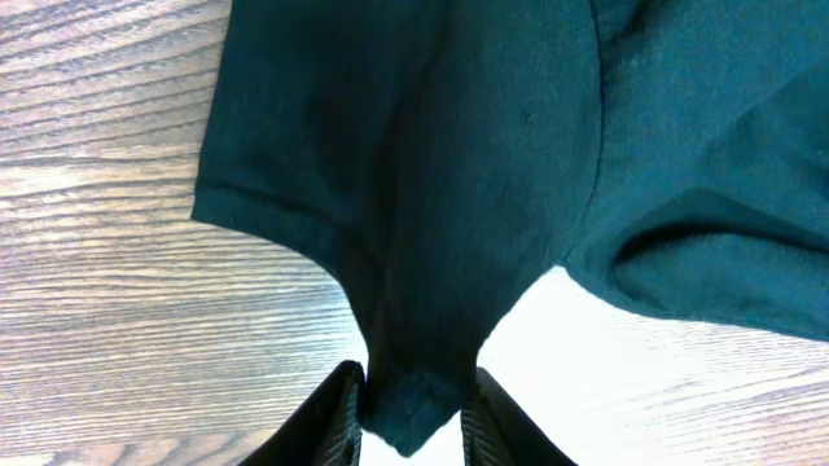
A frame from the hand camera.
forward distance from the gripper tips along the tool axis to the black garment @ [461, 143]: 2.8 inches
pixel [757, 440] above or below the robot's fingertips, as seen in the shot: below
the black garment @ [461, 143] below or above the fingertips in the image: above
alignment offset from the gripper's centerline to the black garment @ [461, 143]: 0.6 inches right and 1.4 inches up
